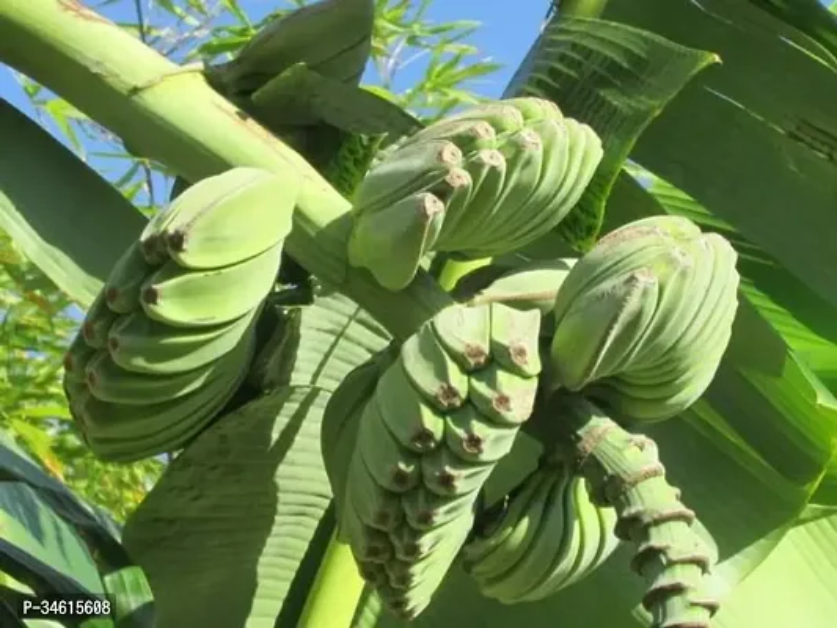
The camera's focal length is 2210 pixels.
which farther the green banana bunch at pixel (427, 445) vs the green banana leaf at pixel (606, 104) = the green banana leaf
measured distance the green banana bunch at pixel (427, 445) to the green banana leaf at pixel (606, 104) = 0.58 m
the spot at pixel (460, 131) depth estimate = 2.03 m
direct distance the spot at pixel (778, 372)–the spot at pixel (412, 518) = 0.70 m
